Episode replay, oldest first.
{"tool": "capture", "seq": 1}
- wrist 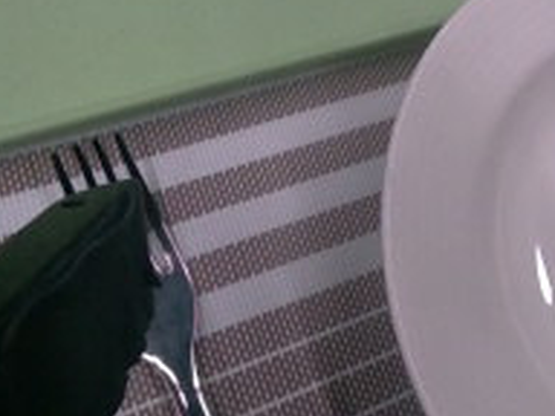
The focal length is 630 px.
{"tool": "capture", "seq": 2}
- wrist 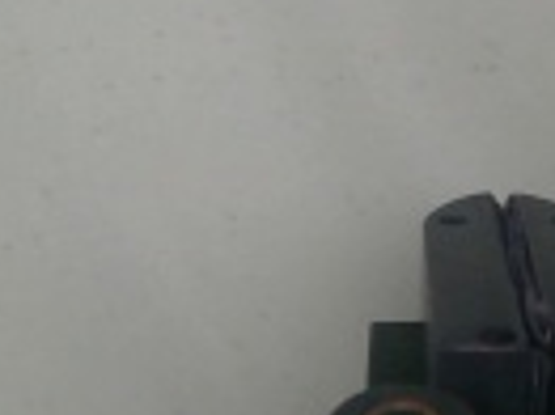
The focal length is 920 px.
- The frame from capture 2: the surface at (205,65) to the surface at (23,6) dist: 2.7 centimetres
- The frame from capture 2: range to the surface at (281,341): 11.6 centimetres
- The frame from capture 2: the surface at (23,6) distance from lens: 13.1 centimetres
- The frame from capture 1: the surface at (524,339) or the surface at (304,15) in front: The surface at (524,339)
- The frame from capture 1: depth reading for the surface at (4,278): 7.2 centimetres
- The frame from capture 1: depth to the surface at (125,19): 20.7 centimetres
